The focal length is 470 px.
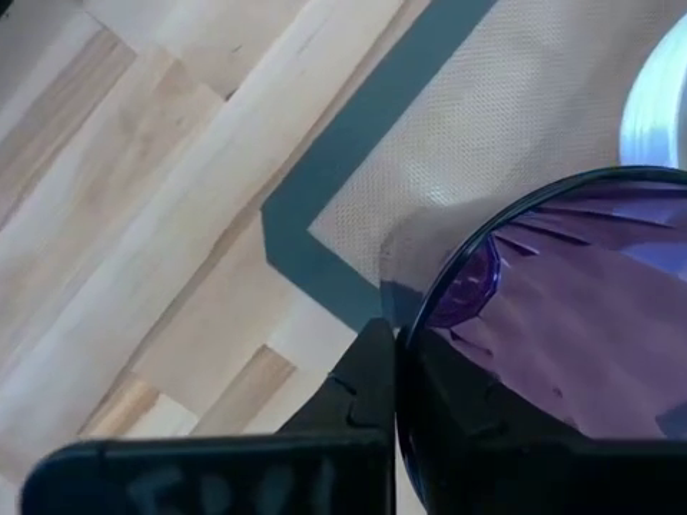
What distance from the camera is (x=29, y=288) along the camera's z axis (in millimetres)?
228

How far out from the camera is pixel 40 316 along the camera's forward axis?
0.231m

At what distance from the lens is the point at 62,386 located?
237 millimetres

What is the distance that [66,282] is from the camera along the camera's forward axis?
230 mm

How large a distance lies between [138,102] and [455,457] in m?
0.216

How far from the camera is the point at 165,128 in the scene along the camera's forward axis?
22.3 cm

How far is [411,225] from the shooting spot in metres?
0.241

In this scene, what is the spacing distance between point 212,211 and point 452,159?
124 millimetres

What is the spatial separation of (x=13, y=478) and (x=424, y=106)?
11.15 inches

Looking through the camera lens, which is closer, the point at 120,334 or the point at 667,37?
the point at 667,37

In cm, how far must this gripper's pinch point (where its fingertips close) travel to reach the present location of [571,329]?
6.0

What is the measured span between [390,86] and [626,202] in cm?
13.8

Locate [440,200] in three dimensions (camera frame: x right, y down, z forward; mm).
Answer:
(51, -29, 240)

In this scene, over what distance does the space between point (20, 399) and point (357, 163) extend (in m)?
0.206

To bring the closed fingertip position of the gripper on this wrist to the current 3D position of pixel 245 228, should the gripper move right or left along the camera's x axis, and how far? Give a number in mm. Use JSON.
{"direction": "left", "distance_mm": 63}

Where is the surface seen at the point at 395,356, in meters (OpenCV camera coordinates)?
(0.010, 0.019, 0.086)

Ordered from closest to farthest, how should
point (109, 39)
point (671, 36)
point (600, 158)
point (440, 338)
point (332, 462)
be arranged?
point (332, 462), point (440, 338), point (671, 36), point (109, 39), point (600, 158)

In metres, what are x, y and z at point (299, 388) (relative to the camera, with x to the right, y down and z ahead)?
(-0.023, 0.070, 0.249)

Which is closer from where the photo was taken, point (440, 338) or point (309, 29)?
point (440, 338)

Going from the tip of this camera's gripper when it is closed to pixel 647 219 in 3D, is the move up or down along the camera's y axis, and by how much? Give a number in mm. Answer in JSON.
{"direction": "up", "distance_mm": 30}

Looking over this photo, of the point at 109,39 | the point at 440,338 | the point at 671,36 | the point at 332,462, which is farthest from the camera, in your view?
the point at 109,39

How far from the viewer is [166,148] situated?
0.224 meters

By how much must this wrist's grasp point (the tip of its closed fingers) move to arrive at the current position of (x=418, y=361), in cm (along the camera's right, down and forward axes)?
(-0.1, -0.1, -2.4)

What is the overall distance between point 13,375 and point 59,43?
0.161 metres

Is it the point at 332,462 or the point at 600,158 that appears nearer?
the point at 332,462

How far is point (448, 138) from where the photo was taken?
236 millimetres

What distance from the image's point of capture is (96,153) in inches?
8.73
